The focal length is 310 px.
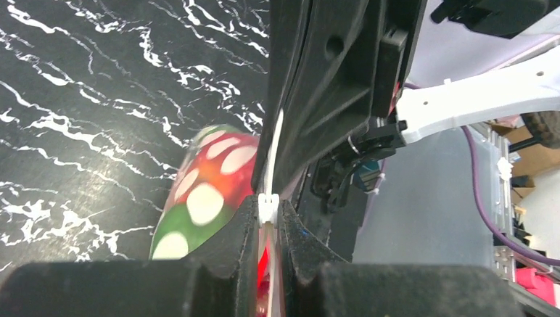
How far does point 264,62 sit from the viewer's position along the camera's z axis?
0.550m

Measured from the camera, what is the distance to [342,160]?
0.533 metres

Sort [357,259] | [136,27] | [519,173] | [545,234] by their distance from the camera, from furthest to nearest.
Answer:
[519,173] → [545,234] → [357,259] → [136,27]

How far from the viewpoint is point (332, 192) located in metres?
0.523

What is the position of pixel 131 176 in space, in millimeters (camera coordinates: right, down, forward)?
(-184, 23, 384)

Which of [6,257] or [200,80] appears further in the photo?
[200,80]

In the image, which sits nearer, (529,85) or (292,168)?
(292,168)

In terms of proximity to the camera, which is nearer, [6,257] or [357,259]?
[6,257]

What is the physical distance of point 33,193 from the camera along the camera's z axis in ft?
1.080

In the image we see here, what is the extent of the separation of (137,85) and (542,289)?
0.923m

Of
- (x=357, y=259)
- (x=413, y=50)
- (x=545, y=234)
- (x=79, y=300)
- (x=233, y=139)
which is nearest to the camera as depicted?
(x=79, y=300)

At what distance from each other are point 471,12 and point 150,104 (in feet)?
1.224

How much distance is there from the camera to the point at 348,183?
0.548m

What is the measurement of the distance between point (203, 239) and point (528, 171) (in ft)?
8.119

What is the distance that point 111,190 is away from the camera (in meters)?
0.368

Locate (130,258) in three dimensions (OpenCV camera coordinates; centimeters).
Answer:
(-17.3, 11.6, 35.5)

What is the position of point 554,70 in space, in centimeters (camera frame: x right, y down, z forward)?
(30.8, -9.8, 35.7)

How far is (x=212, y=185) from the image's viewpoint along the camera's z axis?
218mm

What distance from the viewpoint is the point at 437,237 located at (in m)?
0.631

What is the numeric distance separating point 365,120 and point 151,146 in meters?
0.312

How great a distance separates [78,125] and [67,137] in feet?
0.066

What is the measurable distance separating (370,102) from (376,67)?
0.071ft

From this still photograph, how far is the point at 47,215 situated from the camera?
12.96 inches
